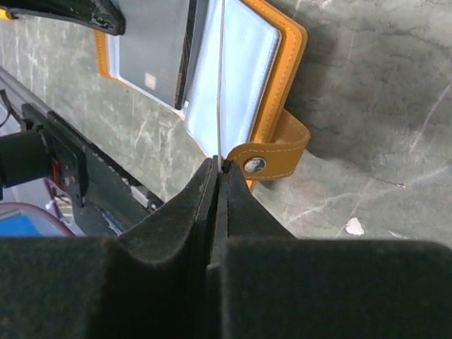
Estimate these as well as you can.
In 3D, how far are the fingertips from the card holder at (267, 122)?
Around 4.7 centimetres.

